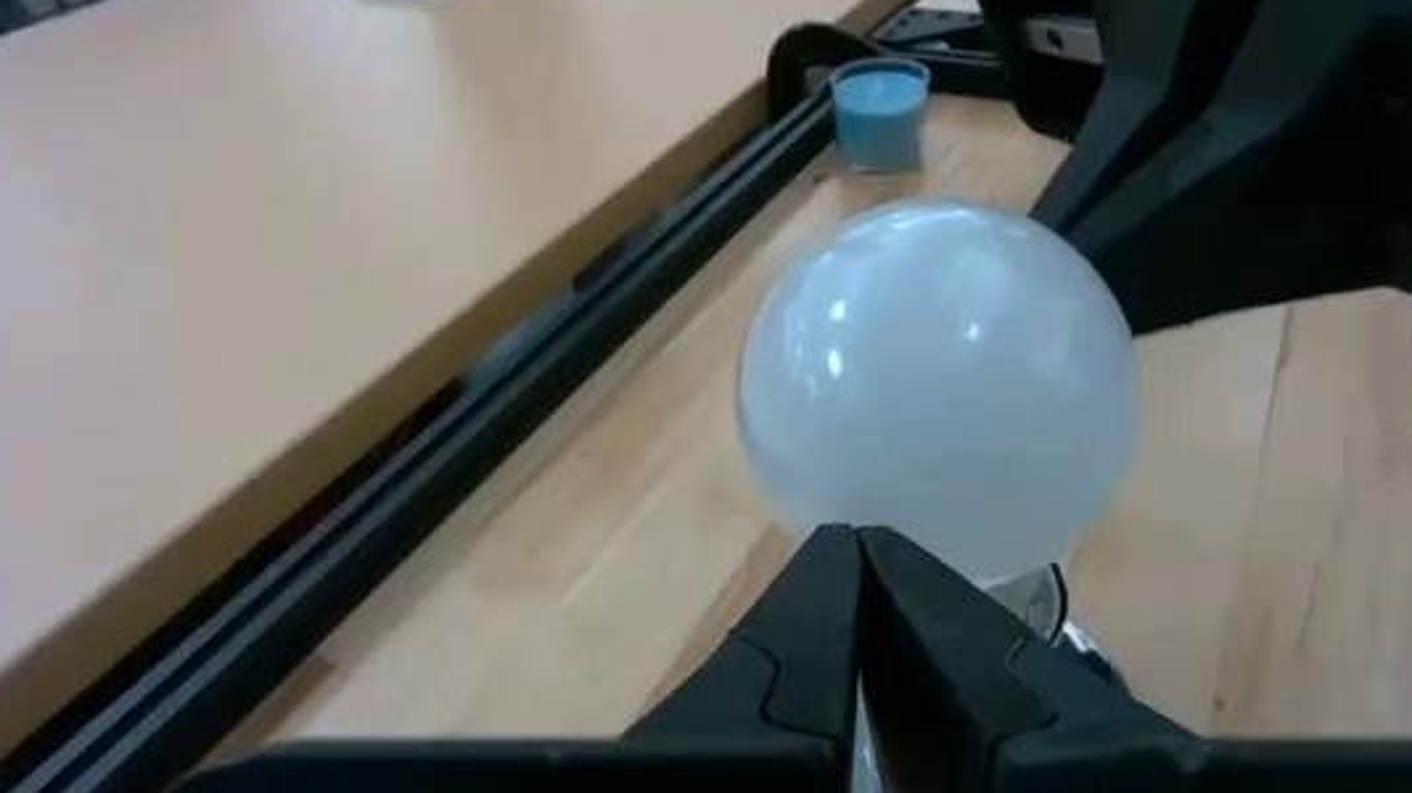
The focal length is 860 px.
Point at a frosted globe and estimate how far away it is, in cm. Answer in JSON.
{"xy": [945, 387], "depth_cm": 11.4}
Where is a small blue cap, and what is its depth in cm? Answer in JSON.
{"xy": [879, 109], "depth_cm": 43.7}
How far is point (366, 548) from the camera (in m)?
0.270
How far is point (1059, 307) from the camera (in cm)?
11.8
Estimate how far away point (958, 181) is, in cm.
44.3
